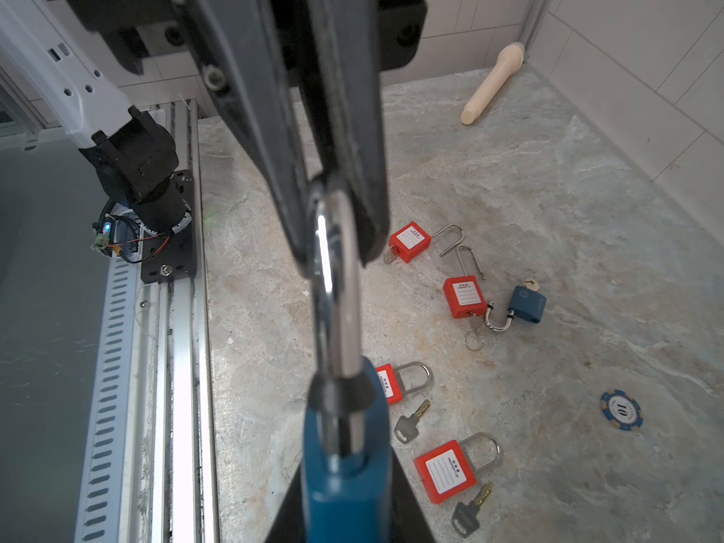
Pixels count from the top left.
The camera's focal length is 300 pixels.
(1) To line up the gripper with the red padlock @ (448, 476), which way, right or left, should the red padlock be moved in the camera's view?
Solution: left
(2) Which side of the poker chip @ (620, 408), right or left from the camera's view, is nearer to the red padlock for a hand to reach in?
Solution: left
(3) If this photo were flipped vertically, would the key @ (406, 432) appear on the left or right side of the gripper?
Solution: right
(4) If a robot asked for the item further left, in the camera's view, chose wrongly, which did it take, the poker chip @ (620, 408) or the key @ (406, 432)?
Solution: the poker chip
